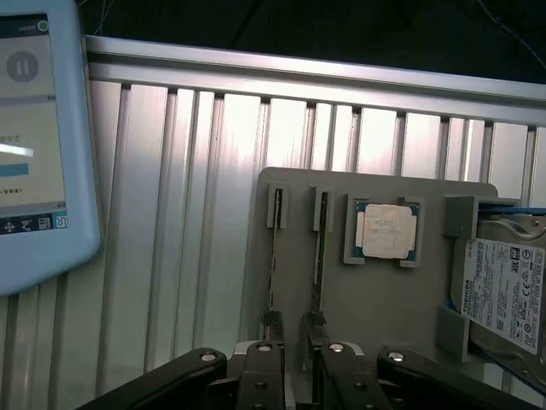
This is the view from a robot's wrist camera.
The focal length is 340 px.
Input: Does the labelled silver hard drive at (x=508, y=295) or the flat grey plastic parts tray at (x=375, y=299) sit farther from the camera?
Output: the flat grey plastic parts tray
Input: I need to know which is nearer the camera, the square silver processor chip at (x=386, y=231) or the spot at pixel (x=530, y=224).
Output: the spot at pixel (x=530, y=224)
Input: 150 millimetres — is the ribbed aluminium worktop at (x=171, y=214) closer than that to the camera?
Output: no
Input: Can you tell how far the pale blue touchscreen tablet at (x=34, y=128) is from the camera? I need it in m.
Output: 0.251 metres
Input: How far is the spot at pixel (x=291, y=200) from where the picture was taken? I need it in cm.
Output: 28.4 centimetres
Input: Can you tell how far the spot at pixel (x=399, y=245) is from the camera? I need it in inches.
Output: 10.7 inches
